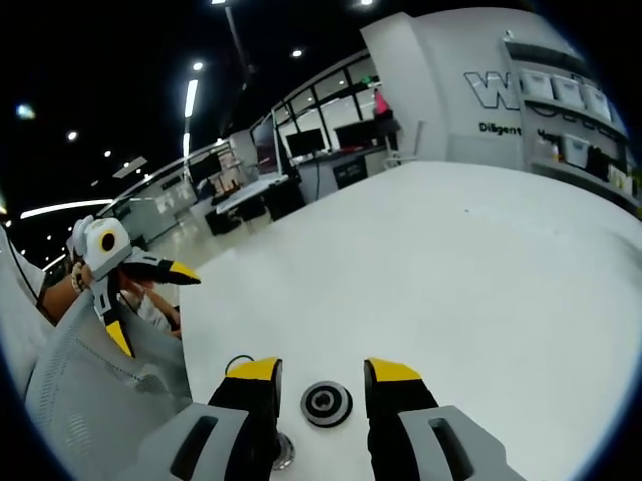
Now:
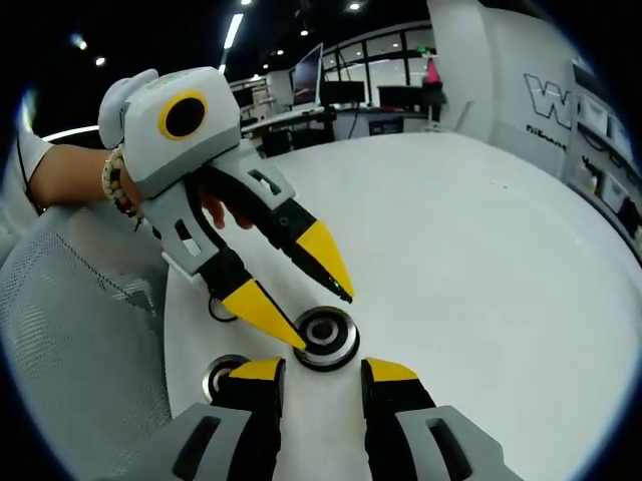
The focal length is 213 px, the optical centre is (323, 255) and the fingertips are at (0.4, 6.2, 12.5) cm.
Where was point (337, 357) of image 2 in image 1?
[337, 417]
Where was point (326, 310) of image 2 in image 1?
[323, 384]
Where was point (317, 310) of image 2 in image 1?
[316, 385]
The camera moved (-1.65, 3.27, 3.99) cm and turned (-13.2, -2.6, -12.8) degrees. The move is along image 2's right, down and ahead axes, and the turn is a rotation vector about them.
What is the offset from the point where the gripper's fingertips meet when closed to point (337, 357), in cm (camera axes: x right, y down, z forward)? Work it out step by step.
Same point in image 1: (337, 417)
Lens distortion: too large to triangulate
Depth ~ 11.2 cm
Right of the camera ~ 0.8 cm
Down from the camera ~ 5.9 cm
From the fingertips = (right, down, depth) - fingertips = (0.8, 5.9, 11.2) - (0.4, 6.2, 12.5) = (0.4, -0.3, -1.3) cm
Between the fingers? yes
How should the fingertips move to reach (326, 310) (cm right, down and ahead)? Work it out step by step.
Same point in image 1: (323, 384)
Lens distortion: too large to triangulate
Depth ~ 13.5 cm
Right of the camera = (x - centre x) * depth / focal length = (326 - 323) * 13.5 / 213 = 0.2 cm
Down from the camera = (y - centre y) * depth / focal length = (310 - 255) * 13.5 / 213 = 3.5 cm
From the fingertips = (right, down, depth) - fingertips = (0.2, 3.5, 13.5) - (0.4, 6.2, 12.5) = (-0.2, -2.7, 1.0) cm
Between the fingers? no
